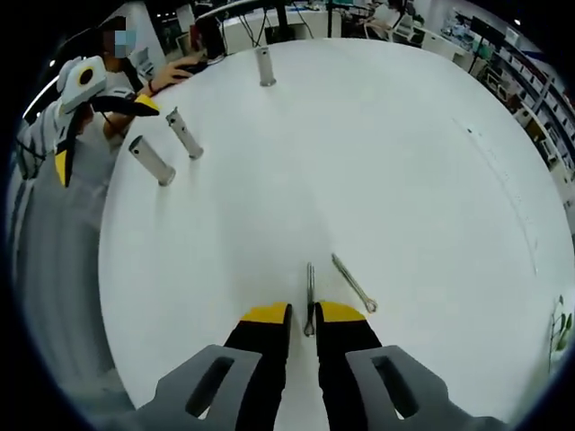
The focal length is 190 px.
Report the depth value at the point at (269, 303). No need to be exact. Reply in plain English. The depth of the point at (269, 303) is 124 mm.
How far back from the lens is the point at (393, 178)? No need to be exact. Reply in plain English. Relative to the camera, the point at (393, 178) sits at a depth of 156 mm.
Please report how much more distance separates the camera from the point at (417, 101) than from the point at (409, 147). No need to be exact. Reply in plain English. The camera's distance to the point at (417, 101) is greater than its distance to the point at (409, 147) by 40 mm.
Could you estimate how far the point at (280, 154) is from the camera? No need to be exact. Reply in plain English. Looking through the camera, the point at (280, 154) is about 174 mm away.
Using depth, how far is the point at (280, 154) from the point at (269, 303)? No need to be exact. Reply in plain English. The segment joining the point at (280, 154) and the point at (269, 303) has a length of 130 mm.
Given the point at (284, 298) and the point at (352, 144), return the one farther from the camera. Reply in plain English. Ranking the point at (284, 298) and the point at (352, 144) by depth, the farther comes out as the point at (352, 144).
